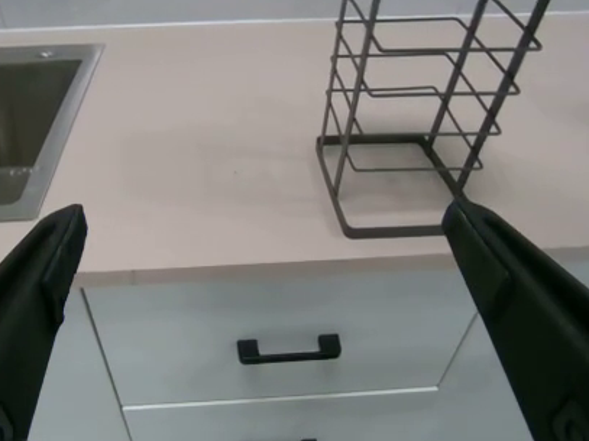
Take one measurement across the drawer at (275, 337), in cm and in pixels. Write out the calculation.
Real size: about 34.7 cm
Edges: (103, 347), (465, 328)
Size in the image = sqrt((465 - 103)^2 + (347 - 328)^2) = 362 px
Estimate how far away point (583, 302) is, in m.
0.087
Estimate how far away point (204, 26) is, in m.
0.788
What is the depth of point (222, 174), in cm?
46.6
